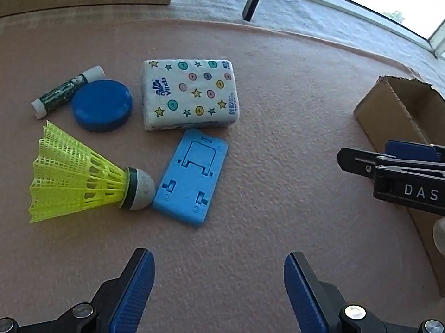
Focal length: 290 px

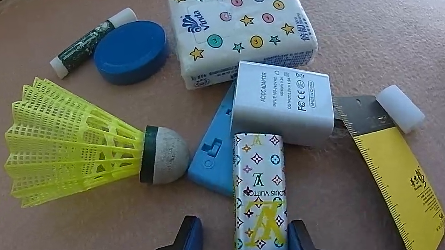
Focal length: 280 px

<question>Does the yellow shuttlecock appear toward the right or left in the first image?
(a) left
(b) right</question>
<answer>a</answer>
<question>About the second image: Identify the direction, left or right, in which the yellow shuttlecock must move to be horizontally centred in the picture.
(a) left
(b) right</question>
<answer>b</answer>
